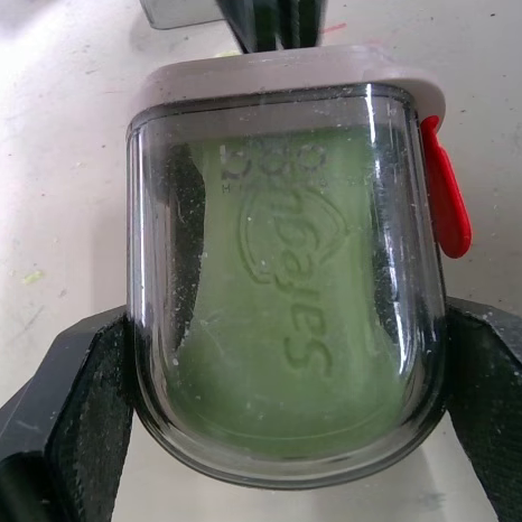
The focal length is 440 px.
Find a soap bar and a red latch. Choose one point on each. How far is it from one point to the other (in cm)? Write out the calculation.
Soap bar: at (275, 324), depth ~ 8.1 cm
Red latch: at (449, 206), depth ~ 9.0 cm
Gap in the image plane ~ 4.3 cm
Depth gap = 9.0 - 8.1 = 0.9 cm
Total distance = sqrt(gap in the image plane**2 + depth gap**2) = sqrt(4.3**2 + 0.9**2) = 4.4 cm
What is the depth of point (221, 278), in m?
0.08
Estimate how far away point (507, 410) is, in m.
0.07
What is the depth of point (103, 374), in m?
0.08
